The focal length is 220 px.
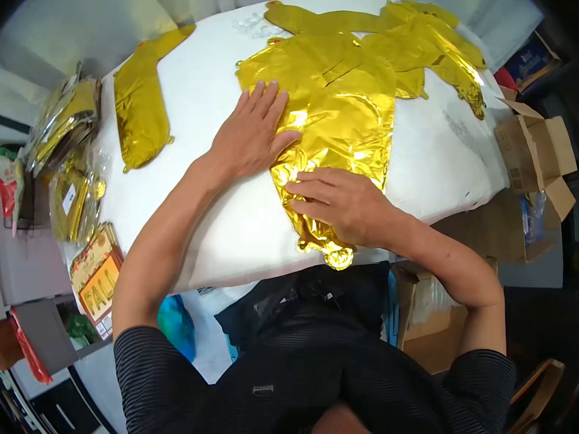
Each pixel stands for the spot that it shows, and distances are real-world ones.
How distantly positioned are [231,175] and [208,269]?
147 millimetres

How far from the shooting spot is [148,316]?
0.733ft

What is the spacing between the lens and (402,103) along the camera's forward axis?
324 mm

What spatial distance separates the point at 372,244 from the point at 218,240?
0.716 ft

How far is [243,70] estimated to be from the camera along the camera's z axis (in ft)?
1.094

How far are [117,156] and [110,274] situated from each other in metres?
0.233

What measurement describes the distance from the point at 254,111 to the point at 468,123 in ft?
1.413

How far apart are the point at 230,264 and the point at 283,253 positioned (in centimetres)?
8.0

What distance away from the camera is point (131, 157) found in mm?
334

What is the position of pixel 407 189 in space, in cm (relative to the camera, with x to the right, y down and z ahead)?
(18.6, -4.5, 31.6)

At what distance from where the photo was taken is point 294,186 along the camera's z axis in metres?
0.308

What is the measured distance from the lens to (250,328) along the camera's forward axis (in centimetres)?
46.3

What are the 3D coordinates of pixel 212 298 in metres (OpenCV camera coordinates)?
(-0.189, 0.199, 0.496)

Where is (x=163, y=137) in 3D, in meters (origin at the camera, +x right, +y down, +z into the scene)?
(-0.218, -0.143, 0.330)

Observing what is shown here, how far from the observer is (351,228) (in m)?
0.256

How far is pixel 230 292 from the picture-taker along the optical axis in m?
0.497

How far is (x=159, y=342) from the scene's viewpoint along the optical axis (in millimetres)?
200

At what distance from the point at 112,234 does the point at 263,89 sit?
0.378 meters
